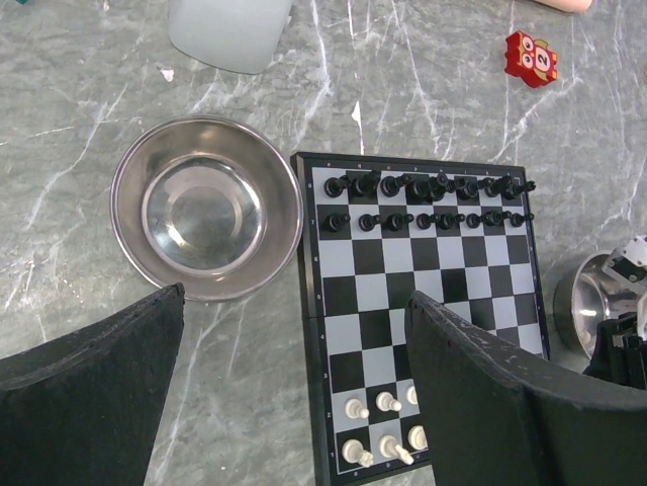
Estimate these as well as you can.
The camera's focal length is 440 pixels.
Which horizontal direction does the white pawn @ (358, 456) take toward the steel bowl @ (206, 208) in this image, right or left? Left.
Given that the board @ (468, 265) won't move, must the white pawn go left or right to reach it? Right.
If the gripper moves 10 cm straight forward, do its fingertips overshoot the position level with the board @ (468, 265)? Nope.
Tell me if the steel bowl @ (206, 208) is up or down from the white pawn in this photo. Up.
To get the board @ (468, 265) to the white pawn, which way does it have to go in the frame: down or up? Down.
